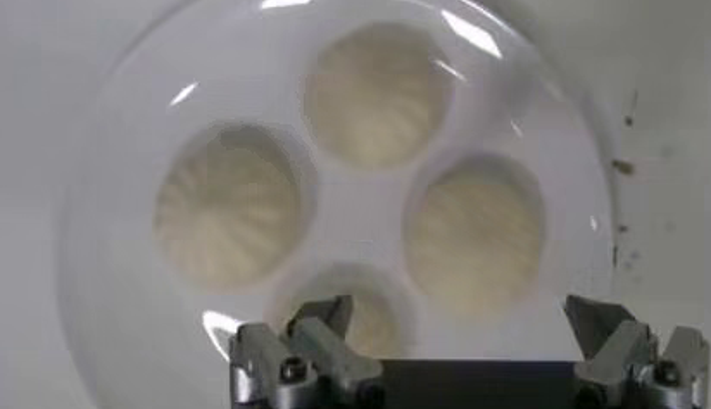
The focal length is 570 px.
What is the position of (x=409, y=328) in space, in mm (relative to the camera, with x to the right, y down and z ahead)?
(33, 73, 337)

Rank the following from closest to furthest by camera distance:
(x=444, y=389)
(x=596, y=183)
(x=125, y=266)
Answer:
(x=444, y=389), (x=596, y=183), (x=125, y=266)

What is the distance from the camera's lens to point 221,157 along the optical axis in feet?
1.07

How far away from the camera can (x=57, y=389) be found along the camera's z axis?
35.4cm

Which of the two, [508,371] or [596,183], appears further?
[596,183]

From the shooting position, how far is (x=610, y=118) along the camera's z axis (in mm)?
327

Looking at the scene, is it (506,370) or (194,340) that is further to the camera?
(194,340)

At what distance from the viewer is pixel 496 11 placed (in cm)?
33.2

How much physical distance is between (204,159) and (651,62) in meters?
0.27

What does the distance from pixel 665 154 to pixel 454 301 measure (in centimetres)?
15.8

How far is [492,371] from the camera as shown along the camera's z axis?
0.16 metres

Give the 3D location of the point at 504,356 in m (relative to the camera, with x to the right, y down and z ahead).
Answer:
(0.089, 0.090, 0.332)

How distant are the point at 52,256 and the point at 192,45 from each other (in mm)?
146

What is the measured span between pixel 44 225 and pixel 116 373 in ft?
0.31

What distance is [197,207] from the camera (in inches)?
11.63

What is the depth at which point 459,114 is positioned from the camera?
0.33 m

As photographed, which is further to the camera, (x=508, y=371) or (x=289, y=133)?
(x=289, y=133)

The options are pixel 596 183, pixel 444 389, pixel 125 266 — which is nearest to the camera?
pixel 444 389

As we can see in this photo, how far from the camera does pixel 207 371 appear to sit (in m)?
0.34

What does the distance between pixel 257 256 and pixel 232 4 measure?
14.6 cm

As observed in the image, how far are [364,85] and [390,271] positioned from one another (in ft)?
0.36

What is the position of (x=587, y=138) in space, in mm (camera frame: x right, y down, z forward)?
(132, -37, 305)

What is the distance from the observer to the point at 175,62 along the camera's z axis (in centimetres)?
33.4
